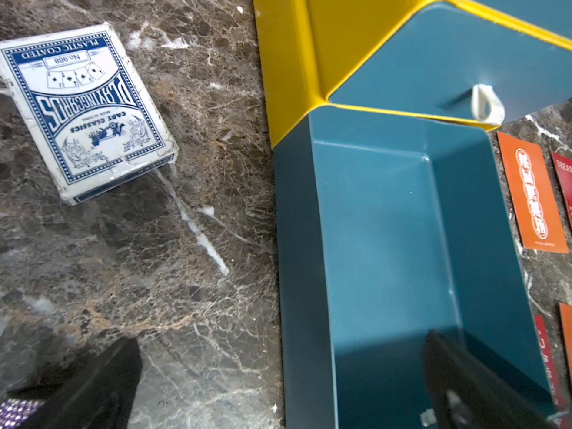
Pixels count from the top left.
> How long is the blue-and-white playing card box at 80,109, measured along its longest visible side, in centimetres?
9.3
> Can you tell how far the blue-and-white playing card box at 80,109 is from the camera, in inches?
6.6
